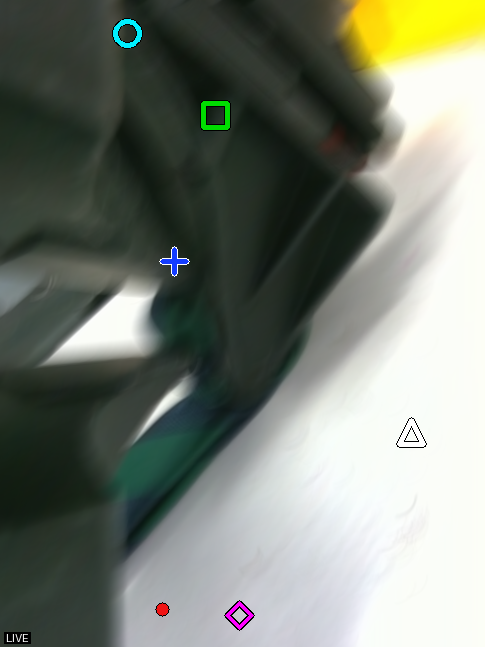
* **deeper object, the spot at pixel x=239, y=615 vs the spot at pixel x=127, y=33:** spot at pixel x=239, y=615
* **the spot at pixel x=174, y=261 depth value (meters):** 0.12
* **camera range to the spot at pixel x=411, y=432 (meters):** 0.12
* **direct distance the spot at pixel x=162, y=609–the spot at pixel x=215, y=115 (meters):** 0.13
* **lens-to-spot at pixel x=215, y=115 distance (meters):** 0.11
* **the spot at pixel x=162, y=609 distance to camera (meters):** 0.12
